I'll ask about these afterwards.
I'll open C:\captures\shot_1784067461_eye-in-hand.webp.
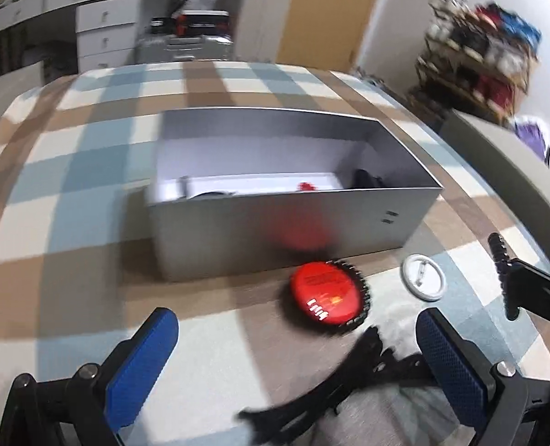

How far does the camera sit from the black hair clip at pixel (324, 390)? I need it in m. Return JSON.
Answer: {"result_m": 0.120}
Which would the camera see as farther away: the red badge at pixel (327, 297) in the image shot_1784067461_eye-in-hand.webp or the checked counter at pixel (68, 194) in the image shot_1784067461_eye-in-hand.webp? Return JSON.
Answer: {"result": "checked counter"}
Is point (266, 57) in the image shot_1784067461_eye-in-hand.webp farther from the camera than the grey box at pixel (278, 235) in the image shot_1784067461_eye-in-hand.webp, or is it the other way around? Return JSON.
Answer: {"result": "point (266, 57) in the image shot_1784067461_eye-in-hand.webp"}
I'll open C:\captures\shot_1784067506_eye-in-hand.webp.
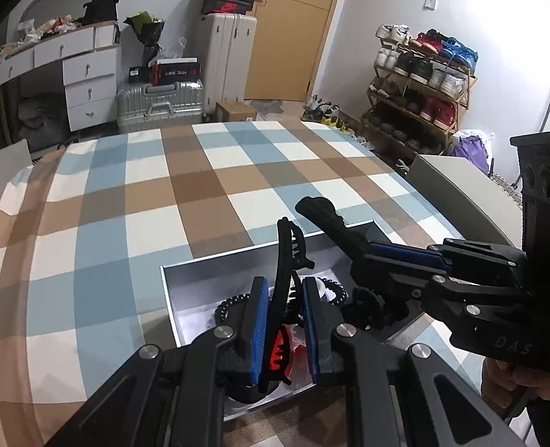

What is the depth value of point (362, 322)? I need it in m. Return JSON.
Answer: {"result_m": 0.155}
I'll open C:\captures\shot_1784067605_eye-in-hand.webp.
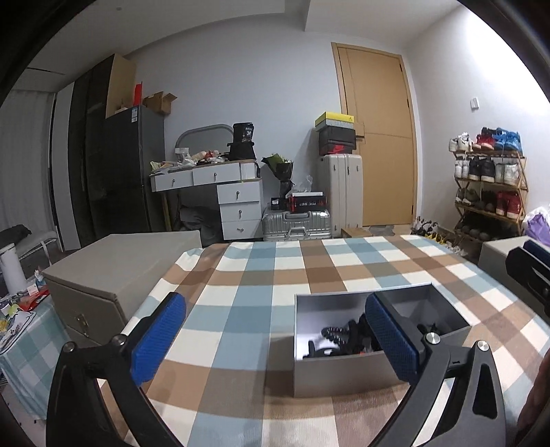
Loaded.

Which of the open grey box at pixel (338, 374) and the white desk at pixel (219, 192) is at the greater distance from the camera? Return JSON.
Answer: {"result": "white desk"}
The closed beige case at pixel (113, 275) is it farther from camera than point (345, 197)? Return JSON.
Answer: {"result": false}
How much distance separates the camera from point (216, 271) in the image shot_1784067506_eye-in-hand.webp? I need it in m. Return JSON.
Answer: {"result_m": 0.164}
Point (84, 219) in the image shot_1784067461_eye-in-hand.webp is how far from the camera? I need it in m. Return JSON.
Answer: {"result_m": 0.176}
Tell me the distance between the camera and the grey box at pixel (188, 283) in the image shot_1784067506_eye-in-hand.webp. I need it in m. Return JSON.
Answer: {"result_m": 0.160}
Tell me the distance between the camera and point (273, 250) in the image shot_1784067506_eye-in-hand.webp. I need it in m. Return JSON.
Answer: {"result_m": 0.176}
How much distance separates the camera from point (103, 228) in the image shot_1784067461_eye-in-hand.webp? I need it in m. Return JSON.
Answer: {"result_m": 0.175}
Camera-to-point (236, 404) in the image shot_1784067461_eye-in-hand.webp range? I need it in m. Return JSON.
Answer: {"result_m": 0.117}
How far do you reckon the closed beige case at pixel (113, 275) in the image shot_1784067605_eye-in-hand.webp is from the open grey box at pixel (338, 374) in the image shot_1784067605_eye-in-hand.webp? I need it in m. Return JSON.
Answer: {"result_m": 0.411}
